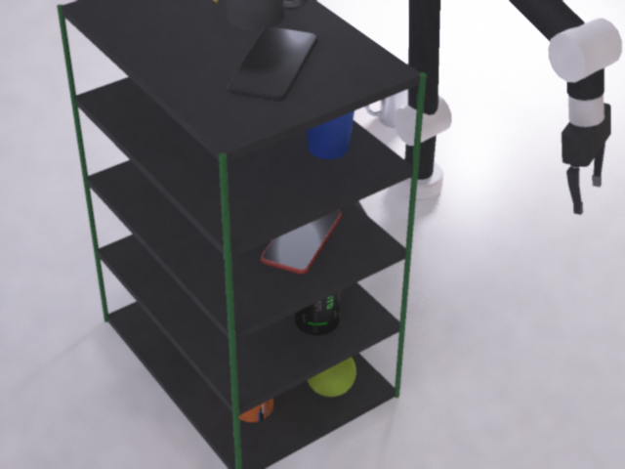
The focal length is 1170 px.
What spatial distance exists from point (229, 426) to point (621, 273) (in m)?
0.774

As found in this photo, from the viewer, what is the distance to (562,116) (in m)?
2.465

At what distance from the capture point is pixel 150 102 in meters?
1.686

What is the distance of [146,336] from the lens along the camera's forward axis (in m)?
1.945

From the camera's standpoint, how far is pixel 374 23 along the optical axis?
2750 millimetres

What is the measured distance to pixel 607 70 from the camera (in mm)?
2602

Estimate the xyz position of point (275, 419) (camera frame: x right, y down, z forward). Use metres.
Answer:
(-0.057, 0.286, 1.810)

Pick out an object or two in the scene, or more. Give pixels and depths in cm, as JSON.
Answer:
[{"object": "phone", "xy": [301, 244], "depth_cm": 166.2}]

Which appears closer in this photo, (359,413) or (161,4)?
(161,4)

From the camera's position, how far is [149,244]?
65.85 inches

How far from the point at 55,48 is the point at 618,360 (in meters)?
1.452

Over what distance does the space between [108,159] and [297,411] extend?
770 millimetres

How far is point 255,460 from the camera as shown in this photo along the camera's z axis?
5.739 ft

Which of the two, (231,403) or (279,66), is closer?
(279,66)

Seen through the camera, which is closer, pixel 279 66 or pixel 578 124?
pixel 279 66

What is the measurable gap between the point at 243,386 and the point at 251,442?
0.149 metres

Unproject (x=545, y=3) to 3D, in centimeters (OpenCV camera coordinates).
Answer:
(34.8, -34.6, 175.2)

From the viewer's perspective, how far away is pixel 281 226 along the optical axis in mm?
1477
